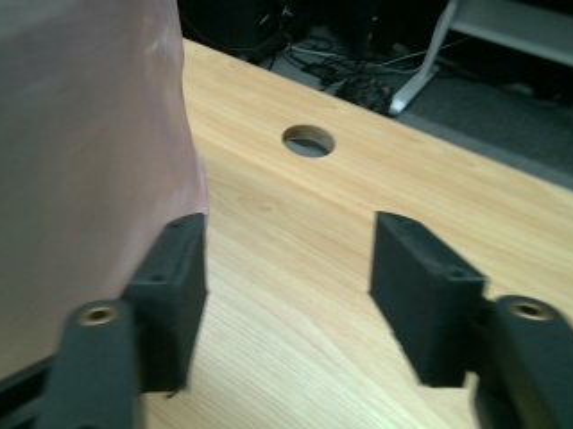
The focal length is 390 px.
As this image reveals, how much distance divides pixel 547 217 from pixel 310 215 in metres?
0.20

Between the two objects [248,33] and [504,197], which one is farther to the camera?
[248,33]

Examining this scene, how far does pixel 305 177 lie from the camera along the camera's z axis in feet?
1.08

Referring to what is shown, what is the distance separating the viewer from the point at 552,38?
1.53 metres

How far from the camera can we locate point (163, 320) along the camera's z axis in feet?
0.23

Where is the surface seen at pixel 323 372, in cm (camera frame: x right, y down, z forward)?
(2.0, 9.0, 22.3)

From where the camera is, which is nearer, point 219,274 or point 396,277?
point 396,277

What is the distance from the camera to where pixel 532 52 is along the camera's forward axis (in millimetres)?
1567

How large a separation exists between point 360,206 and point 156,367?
260 mm

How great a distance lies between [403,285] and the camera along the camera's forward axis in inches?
3.36

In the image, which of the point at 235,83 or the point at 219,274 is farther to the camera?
the point at 235,83

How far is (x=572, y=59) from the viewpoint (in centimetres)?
152.0

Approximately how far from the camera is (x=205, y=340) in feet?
0.74

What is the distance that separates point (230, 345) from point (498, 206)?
25.2cm

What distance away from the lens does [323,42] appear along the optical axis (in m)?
1.93

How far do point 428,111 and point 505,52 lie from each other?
0.48 metres

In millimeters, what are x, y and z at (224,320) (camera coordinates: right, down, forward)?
(-38, 65, 234)

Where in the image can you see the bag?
(22, 179)
